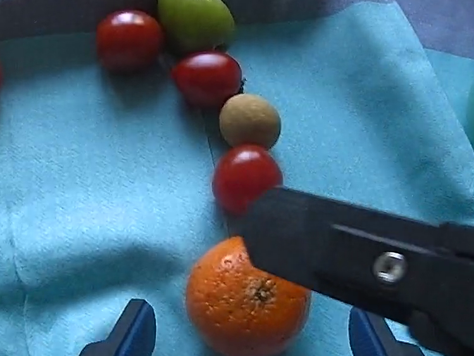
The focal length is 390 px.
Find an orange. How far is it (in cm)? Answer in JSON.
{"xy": [248, 299], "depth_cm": 11.6}
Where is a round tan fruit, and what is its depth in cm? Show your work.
Location: (250, 120)
Edge pixels: (219, 118), (281, 123)
Span in the image = √((281 - 219)² + (123 - 118)²) = 62 px
Real span ≈ 2.6 cm
Depth = focal length × real span / span in the image = 390 × 2.6 / 62 = 16.4 cm
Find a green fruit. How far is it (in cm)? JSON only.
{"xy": [193, 13], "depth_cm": 16.3}
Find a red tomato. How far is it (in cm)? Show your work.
Location: (246, 178)
Edge pixels: (215, 198), (270, 154)
Span in the image = √((270 - 215)² + (198 - 154)²) = 70 px
Real span ≈ 2.7 cm
Depth = focal length × real span / span in the image = 390 × 2.7 / 70 = 15.0 cm
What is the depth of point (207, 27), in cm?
16.7
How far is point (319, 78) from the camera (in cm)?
19.9
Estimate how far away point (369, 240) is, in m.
0.065
